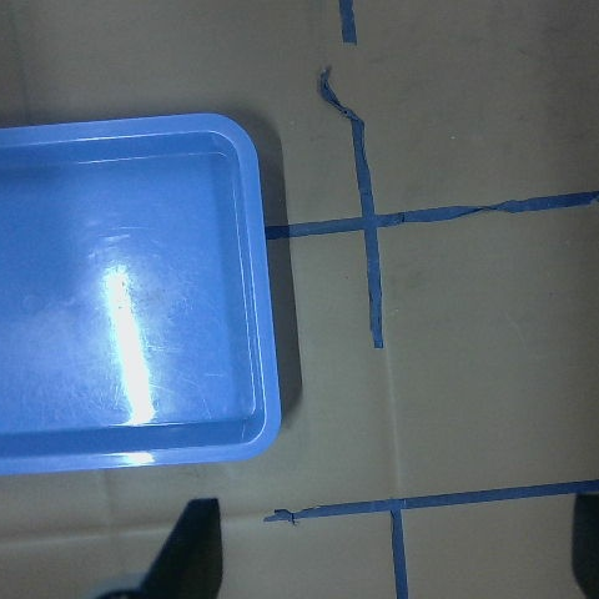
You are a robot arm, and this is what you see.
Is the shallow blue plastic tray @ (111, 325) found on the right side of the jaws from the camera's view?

nope

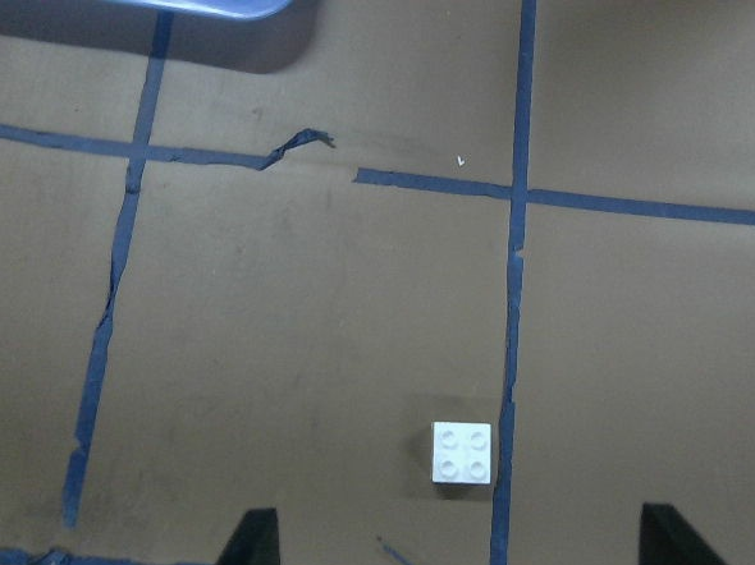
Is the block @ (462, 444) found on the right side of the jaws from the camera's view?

yep

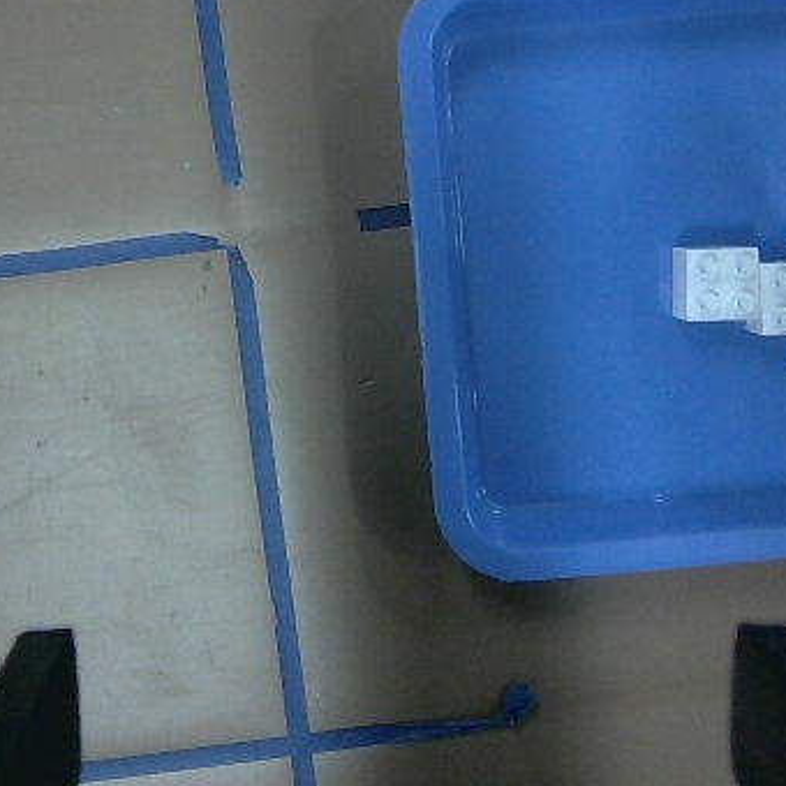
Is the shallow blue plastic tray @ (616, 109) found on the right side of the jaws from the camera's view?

yep

